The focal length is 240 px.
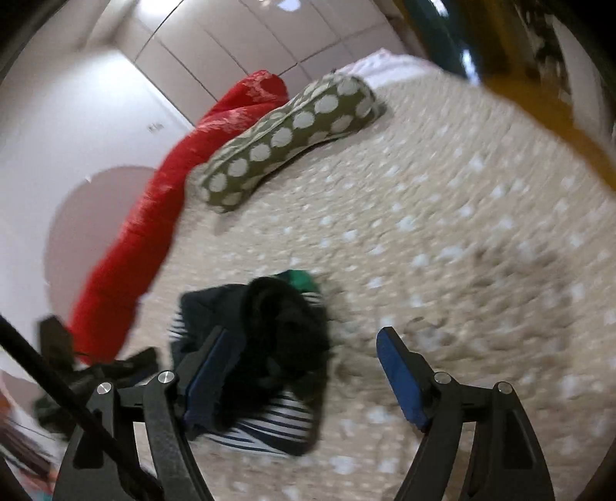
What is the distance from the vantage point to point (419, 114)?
27.1cm

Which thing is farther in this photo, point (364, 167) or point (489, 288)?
point (364, 167)

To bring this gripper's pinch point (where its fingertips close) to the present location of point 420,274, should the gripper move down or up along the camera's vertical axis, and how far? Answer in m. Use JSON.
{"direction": "up", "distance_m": 0.030}

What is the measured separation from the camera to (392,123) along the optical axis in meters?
0.30

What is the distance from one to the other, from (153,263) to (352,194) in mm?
573

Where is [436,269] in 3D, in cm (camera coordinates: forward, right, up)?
(14.7, 9.3, -0.3)

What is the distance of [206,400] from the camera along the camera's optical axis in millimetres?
75

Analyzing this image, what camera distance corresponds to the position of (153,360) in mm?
191

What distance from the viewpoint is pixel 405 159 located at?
0.767ft

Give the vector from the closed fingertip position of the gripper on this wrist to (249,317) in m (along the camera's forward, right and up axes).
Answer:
(0.015, -0.035, 0.003)

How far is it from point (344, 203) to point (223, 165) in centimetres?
27.7

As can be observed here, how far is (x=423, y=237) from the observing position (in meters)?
0.17

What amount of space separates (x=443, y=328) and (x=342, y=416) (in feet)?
0.28

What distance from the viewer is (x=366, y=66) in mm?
729

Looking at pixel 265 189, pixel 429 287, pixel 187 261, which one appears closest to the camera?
pixel 429 287

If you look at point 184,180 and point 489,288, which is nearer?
point 489,288

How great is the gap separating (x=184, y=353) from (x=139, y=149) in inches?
83.79

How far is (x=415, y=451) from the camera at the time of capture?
0.09m

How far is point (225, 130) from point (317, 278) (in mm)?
817

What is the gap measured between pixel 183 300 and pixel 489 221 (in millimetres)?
252

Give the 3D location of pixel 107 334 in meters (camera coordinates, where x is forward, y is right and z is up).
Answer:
(0.439, -0.512, -0.181)

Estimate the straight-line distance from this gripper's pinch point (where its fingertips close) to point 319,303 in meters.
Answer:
0.06

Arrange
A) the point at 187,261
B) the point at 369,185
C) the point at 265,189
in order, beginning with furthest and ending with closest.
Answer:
the point at 187,261 → the point at 265,189 → the point at 369,185

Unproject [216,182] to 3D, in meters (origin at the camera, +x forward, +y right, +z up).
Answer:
(0.420, -0.170, 0.161)

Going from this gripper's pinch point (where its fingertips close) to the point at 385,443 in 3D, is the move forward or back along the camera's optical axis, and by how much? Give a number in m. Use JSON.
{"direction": "back", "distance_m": 0.027}

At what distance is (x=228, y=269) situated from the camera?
0.33 meters
